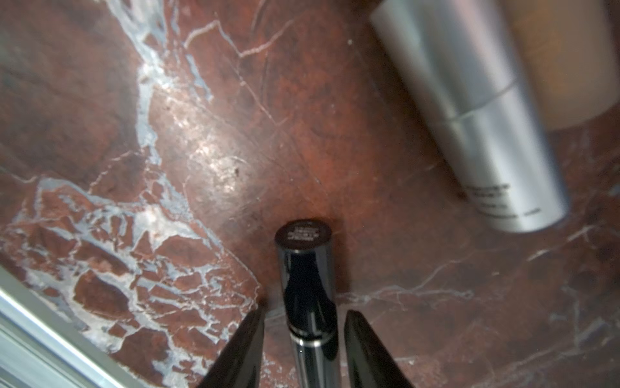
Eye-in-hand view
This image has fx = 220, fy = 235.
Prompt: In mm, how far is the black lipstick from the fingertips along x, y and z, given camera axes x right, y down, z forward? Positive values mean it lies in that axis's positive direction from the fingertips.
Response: (0, -28, -23)

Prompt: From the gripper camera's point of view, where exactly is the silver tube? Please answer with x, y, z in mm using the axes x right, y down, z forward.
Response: (43, -19, 56)

